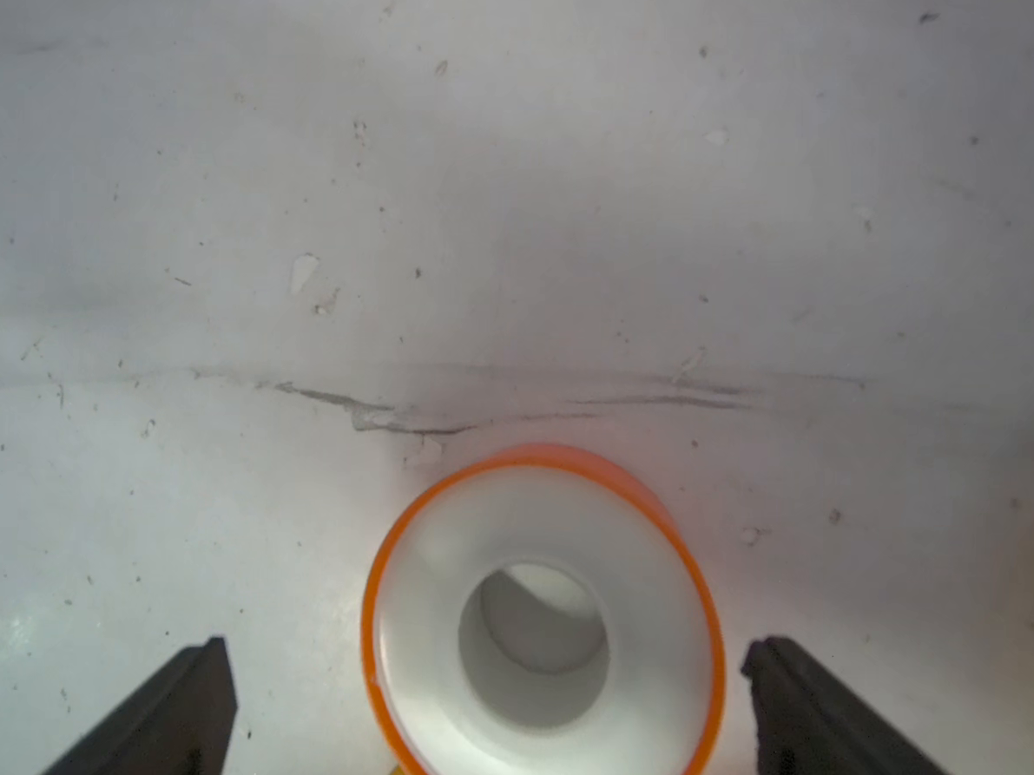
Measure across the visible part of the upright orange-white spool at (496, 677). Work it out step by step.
Real size ≈ 7.3 cm
Opposite edges: (384, 730), (704, 582)
Apparent size = √((704 − 384)² + (730 − 582)²) = 353 px
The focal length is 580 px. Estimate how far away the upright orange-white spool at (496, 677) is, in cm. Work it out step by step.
Depth = focal length × real size ÷ apparent size = 580 × 7.3 ÷ 353 = 12.0 cm
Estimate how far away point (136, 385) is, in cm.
16.7
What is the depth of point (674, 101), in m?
0.14
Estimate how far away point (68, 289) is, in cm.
17.3
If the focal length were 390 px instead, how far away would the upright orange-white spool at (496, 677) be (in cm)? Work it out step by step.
Depth = focal length × real size ÷ apparent size = 390 × 7.3 ÷ 353 = 8.1 cm
